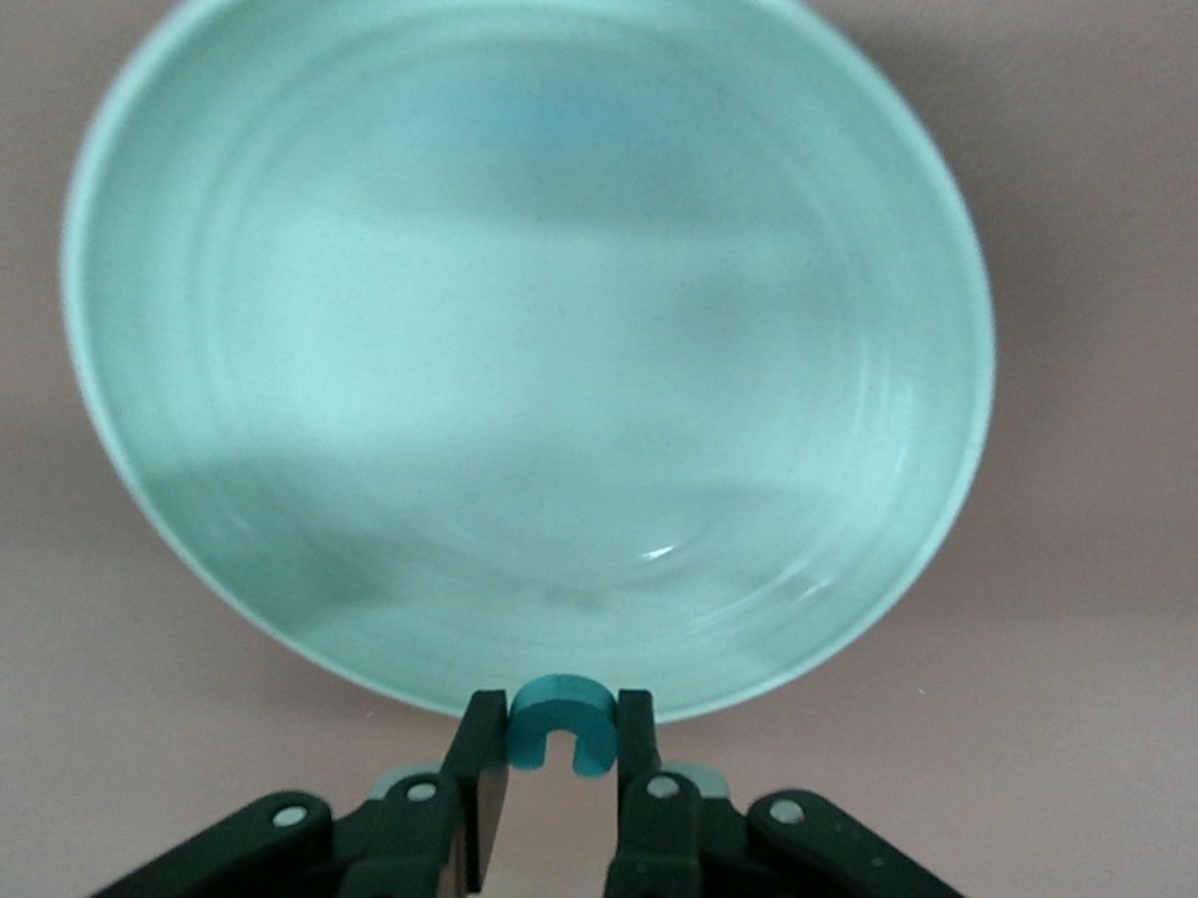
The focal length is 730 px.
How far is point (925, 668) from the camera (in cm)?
23.0
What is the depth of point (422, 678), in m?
0.211
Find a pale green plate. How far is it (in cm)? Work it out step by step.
Pixel: (227, 225)
Endpoints: (73, 361), (993, 361)
Apparent size = 993 − 73 = 920 px
True size ≈ 19.2 cm
Distance = focal length × true size ÷ apparent size = 730 × 19.2 ÷ 920 = 15.2 cm
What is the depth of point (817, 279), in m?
0.157
